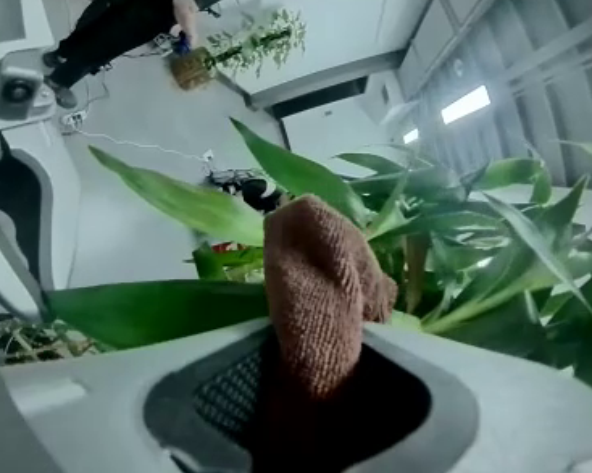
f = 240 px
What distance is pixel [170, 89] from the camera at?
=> About 215.8 centimetres
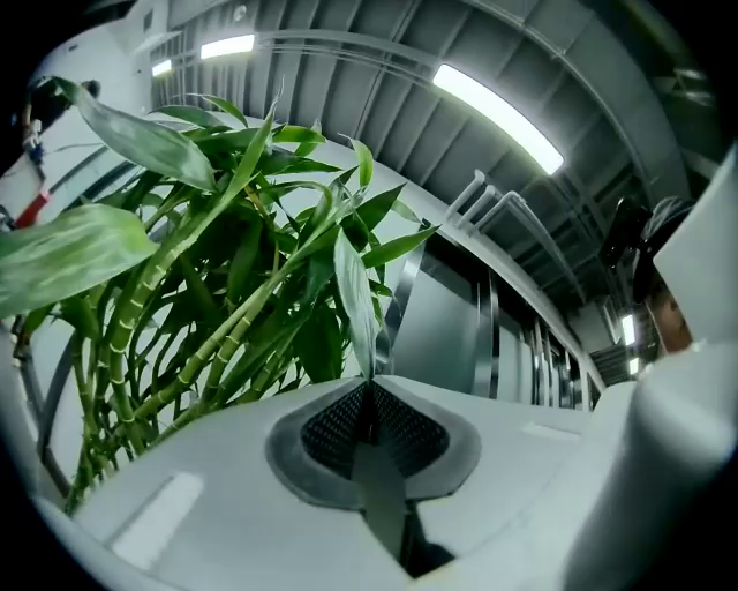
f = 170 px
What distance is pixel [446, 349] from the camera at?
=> About 90.2 centimetres
